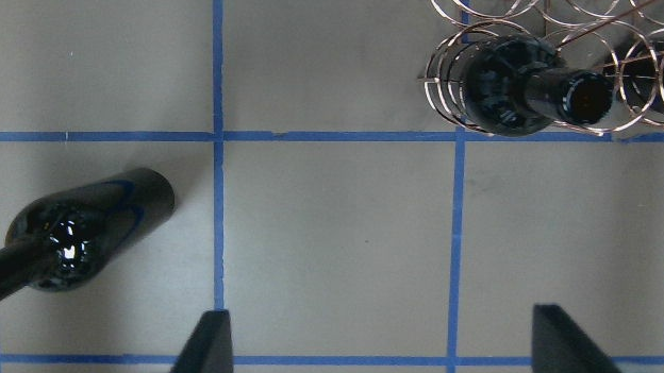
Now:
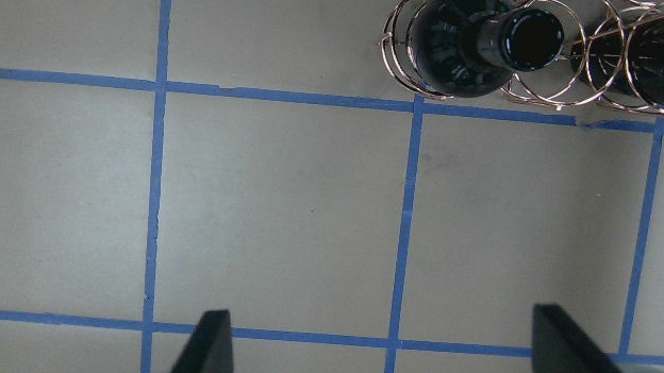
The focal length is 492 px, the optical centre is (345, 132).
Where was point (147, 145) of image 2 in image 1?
[209, 191]
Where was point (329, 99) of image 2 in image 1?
[375, 135]
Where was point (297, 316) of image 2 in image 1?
[360, 341]
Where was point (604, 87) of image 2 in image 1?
[642, 111]
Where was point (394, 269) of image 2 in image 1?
[448, 291]
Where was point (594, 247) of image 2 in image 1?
[639, 255]
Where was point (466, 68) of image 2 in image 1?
[515, 113]
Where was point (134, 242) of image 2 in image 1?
[203, 283]
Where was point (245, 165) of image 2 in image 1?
[301, 203]
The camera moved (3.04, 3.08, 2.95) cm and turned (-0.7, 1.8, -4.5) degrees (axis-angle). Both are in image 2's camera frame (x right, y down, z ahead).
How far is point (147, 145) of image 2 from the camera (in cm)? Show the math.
Match in image 1: (209, 191)
Lens distortion: small
With the camera's turn undone = (209, 191) rotated by (0.7, -1.8, 4.5) degrees = (188, 174)
Parallax in x = 188 - 147 = 41 px
Pixels from centre = 188 - 345 = -157 px
Depth = (focal length * move right - pixels from centre * move ahead) / parallax = (492 * 3.04 - (-157) * 2.95) / 41 = (1495.68 - (-463.15)) / 41 = 1958.83 / 41 = 47.8 cm
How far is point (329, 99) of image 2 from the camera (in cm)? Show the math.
Match in image 1: (375, 135)
Lens distortion: small
With the camera's turn undone = (375, 135) rotated by (0.7, -1.8, 4.5) degrees = (359, 131)
Parallax in y = 131 - 99 = 32 px
Pixels from centre = 131 - 132 = -1 px
Depth = (focal length * move down - pixels from centre * move ahead) / parallax = (492 * 3.08 - (-1) * 2.95) / 32 = (1515.36 - (-2.95)) / 32 = 1518.31 / 32 = 47.4 cm
